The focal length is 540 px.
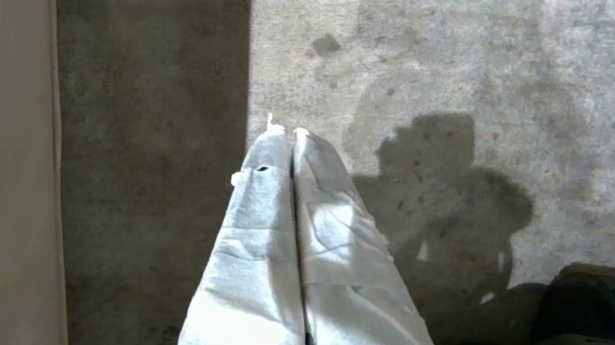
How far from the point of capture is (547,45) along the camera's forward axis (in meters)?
0.52

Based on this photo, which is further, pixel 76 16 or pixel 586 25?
pixel 586 25

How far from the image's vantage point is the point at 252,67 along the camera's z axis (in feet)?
1.63

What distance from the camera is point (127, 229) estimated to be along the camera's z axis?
0.52 metres

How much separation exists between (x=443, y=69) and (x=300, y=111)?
0.452ft

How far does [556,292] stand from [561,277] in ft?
0.06

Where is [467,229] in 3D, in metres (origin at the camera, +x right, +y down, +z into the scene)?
(0.156, 0.057, 0.551)

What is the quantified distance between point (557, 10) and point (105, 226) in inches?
18.56

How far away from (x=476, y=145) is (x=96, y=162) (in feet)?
1.21

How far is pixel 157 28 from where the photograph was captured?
47.9 centimetres

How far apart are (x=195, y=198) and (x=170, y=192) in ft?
0.09

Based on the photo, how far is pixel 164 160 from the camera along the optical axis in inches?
19.97

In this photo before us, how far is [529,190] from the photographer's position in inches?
21.56

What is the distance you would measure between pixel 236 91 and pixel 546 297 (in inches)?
14.61

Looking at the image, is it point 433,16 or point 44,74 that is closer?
point 44,74

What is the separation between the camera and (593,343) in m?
0.38

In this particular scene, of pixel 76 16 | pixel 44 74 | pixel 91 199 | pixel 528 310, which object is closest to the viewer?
pixel 44 74

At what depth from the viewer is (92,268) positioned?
1.722 feet

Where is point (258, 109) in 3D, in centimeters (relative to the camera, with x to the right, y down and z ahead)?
(-4.8, -6.0, 50.6)

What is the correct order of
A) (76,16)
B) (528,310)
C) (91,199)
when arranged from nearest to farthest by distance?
(76,16) < (91,199) < (528,310)

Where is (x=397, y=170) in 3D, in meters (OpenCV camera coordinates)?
(0.085, -0.001, 0.532)

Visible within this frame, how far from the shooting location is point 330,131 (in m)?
0.52

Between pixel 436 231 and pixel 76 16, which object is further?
pixel 436 231
